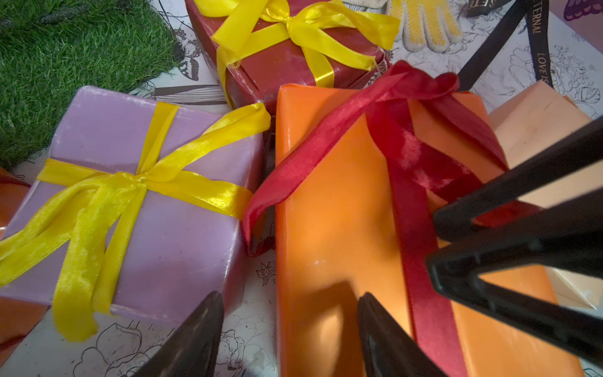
Prompt: Rebuilding this photo as paper cutout layers, should the glove at (430, 24) be placed behind the shiny yellow ribbon at (101, 197)?
Response: Yes.

Prompt: To put the lilac box at (185, 255) dead centre, is aiming the camera a bit more to the left the correct fix?
Response: Yes.

Prompt: Would the camera flash's light be weaker by the time it reached the shiny yellow ribbon at (101, 197) than at the glove at (430, 24)?
Response: No.

